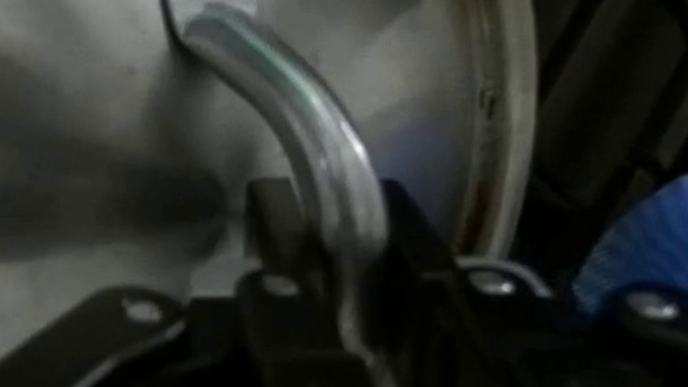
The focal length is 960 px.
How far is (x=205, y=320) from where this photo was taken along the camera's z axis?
12.8cm

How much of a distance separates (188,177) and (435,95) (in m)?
0.067

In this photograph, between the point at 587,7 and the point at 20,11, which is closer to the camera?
the point at 20,11

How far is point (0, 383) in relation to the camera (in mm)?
102

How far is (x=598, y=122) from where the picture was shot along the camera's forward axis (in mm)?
301

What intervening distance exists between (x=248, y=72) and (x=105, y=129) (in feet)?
0.088

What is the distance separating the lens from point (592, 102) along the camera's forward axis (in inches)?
11.62

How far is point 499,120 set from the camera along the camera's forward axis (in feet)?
0.745

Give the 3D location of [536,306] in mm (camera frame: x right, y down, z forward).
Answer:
(24, 14, 131)

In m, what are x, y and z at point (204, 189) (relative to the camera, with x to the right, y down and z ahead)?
(-0.025, -0.001, 0.170)

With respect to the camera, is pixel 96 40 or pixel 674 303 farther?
pixel 96 40

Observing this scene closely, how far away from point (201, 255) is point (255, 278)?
4.4 centimetres

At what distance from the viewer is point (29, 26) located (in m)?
0.150

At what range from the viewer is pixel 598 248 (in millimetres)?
299

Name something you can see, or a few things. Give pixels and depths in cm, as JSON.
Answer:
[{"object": "lid", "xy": [83, 91], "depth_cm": 15.7}]

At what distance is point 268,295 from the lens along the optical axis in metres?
0.126

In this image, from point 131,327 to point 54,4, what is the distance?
0.210ft

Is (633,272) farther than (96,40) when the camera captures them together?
Yes
